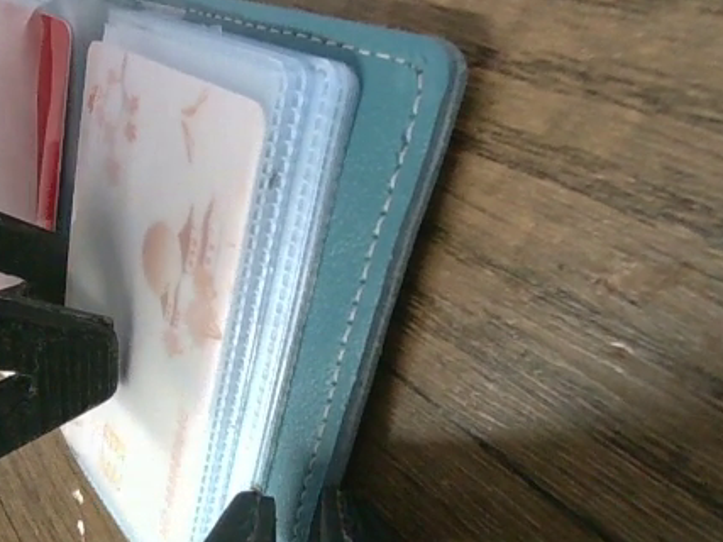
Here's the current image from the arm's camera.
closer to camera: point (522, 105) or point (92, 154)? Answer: Point (522, 105), it seems.
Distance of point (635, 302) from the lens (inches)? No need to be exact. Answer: I'd estimate 3in.
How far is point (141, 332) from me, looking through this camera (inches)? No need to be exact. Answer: It's roughly 4in from the lens.
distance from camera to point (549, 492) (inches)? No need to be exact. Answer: Somewhere near 3in.
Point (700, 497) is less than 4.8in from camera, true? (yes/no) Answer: Yes.
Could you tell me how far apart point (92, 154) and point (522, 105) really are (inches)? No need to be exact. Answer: About 3in.
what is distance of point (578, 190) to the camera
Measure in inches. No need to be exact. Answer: It's roughly 3in from the lens.
